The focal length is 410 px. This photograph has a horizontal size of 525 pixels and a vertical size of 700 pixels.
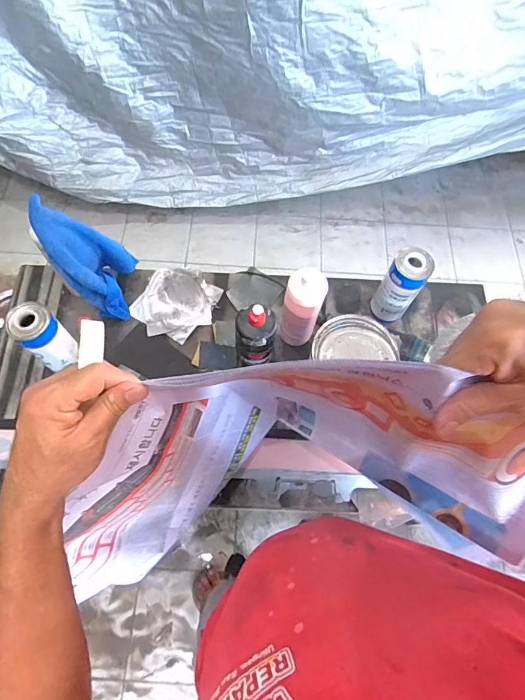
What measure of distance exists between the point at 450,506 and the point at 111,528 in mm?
408

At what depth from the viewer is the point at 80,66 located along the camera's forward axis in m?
1.544

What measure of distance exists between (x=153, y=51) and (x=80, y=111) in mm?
434

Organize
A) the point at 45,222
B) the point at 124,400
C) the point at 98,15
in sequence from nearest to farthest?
the point at 124,400 → the point at 45,222 → the point at 98,15

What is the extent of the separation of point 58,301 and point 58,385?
2.826 feet

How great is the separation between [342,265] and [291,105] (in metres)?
0.713

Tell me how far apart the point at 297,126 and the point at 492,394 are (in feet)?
5.555

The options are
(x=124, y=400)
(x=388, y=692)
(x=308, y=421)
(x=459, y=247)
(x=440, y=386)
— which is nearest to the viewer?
(x=388, y=692)

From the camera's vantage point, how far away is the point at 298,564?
381 mm

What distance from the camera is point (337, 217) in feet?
7.139

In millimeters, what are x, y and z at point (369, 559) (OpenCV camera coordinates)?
(94, 185, 360)

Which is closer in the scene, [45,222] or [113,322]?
[45,222]

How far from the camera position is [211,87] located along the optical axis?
5.370ft

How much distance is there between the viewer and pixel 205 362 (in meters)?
0.986

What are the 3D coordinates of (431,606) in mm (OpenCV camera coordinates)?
(117, 178, 284)

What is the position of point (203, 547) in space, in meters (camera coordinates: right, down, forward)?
(-0.199, 0.670, 1.378)

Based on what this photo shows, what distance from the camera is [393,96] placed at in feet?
5.316

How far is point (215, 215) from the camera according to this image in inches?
81.25

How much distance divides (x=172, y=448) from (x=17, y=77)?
1.896 metres

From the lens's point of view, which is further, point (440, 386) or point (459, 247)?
point (459, 247)

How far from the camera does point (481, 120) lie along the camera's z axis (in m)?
1.839

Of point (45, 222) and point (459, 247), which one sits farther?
point (459, 247)

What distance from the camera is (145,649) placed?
49.91 inches
